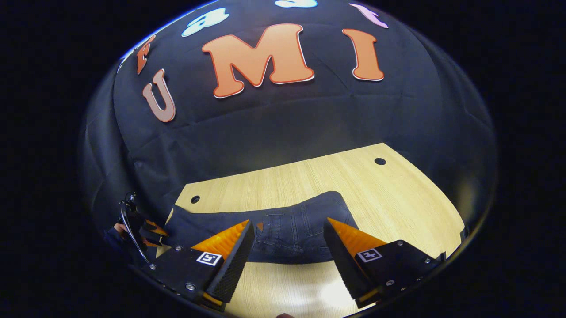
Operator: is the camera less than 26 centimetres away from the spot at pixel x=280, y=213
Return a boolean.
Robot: False
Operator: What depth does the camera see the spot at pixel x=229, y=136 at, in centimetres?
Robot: Estimated at 52.6 centimetres.
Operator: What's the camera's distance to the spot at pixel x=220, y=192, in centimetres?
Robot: 54.6 centimetres from the camera.
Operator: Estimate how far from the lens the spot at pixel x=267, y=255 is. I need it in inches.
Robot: Somewhere near 10.0 inches.
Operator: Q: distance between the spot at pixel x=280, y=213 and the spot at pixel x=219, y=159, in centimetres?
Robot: About 40.8 centimetres.
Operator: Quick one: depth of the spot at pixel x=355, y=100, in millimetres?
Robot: That's 446 millimetres.
